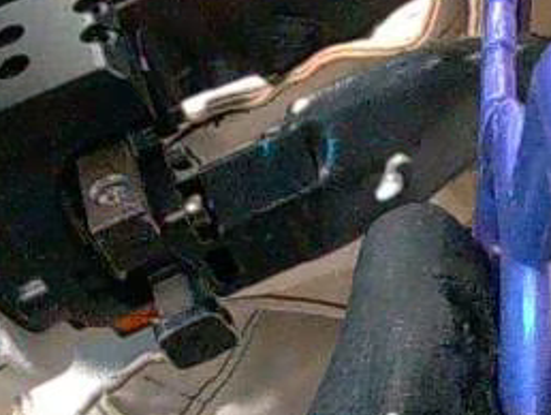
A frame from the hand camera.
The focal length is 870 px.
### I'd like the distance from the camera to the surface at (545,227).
about 0.068 m

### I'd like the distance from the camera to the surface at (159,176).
about 0.147 m

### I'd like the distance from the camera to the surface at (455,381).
about 0.064 m

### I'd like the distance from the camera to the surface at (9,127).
about 0.138 m

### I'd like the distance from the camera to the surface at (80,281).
about 0.153 m

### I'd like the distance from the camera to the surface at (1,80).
about 0.141 m

